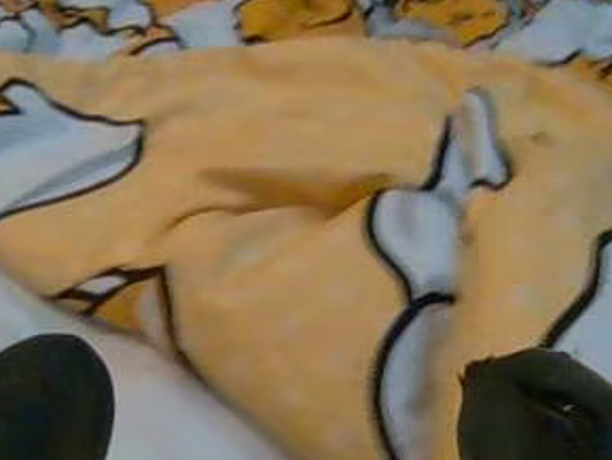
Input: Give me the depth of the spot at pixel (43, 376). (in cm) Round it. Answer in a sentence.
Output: The spot at pixel (43, 376) sits 9 centimetres from the camera.
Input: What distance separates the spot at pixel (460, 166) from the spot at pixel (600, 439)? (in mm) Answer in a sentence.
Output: Measured point to point, the spot at pixel (460, 166) and the spot at pixel (600, 439) are 350 millimetres apart.
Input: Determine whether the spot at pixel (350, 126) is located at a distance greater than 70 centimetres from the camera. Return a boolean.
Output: False
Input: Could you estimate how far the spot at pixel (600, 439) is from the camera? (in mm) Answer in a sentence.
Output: Seen from the camera, the spot at pixel (600, 439) lies at a depth of 77 millimetres.
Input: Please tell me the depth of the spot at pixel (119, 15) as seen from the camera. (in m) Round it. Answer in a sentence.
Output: The depth of the spot at pixel (119, 15) is 0.72 metres.
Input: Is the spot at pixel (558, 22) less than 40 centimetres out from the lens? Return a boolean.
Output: False
